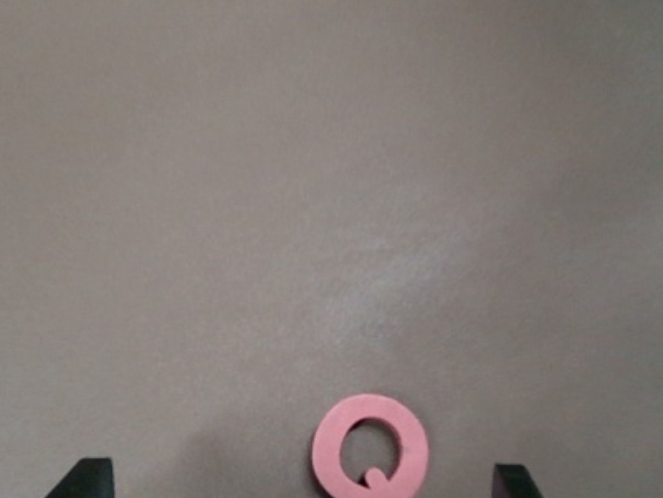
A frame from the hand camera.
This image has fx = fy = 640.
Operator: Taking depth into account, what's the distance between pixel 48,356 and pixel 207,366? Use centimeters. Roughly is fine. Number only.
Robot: 5
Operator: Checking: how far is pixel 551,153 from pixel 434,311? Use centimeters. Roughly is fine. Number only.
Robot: 7
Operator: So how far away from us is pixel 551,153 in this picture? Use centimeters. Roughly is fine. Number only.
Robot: 23
